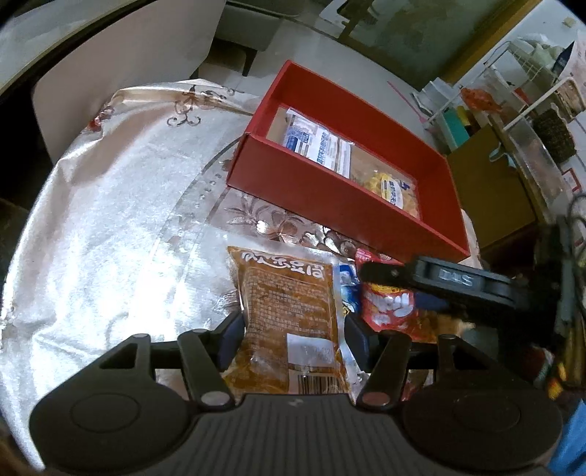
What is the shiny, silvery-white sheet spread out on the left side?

It is a tablecloth covering the table.

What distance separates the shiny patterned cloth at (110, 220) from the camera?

approximately 19.0 centimetres

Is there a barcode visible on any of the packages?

Yes, there is.

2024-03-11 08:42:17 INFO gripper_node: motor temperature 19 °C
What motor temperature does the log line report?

19 °C

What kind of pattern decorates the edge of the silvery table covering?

It has a floral pattern with curling stems.

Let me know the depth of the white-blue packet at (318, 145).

approximately 30.4 centimetres

